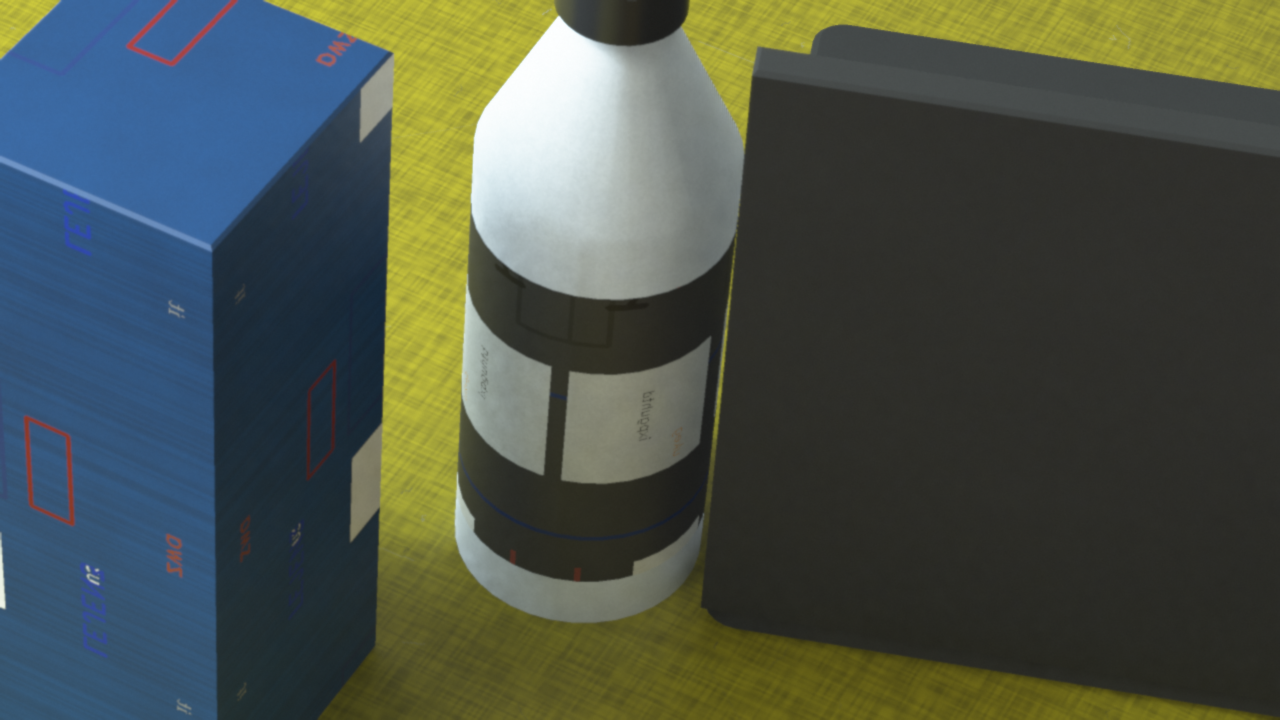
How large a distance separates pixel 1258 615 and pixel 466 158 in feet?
0.907

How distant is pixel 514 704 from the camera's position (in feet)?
3.190

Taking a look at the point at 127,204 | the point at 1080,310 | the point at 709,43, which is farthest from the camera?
the point at 709,43

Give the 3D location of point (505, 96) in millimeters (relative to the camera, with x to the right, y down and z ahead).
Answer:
(-30, -60, 914)

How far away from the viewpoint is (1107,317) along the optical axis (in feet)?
2.844

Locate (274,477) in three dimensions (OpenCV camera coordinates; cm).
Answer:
(-7.9, 2.6, 87.9)

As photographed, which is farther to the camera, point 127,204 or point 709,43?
point 709,43

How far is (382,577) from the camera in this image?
0.998m

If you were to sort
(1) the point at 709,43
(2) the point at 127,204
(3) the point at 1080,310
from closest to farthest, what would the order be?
1. (2) the point at 127,204
2. (3) the point at 1080,310
3. (1) the point at 709,43

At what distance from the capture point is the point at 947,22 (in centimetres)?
116.5

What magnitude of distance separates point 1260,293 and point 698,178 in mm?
132

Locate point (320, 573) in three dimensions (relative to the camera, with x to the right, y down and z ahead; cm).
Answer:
(-7.3, 4.9, 92.8)

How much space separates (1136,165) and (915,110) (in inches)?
1.84

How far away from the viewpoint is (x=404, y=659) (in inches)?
38.58

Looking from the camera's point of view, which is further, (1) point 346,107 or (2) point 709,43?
(2) point 709,43

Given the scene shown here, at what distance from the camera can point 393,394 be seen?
41.09 inches

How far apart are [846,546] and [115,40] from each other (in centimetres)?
22.2

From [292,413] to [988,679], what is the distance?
207 millimetres

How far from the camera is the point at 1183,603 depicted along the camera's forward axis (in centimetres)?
95.0

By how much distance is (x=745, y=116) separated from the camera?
1130mm

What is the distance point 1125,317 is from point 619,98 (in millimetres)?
122

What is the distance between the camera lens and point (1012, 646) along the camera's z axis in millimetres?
978
